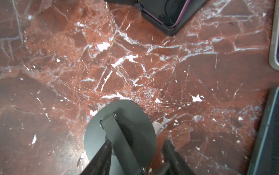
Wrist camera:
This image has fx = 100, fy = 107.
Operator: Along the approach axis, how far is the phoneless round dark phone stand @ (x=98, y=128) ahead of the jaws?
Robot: Approx. 1.1 in.
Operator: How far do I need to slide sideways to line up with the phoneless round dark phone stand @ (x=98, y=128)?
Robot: 1.8 in left.
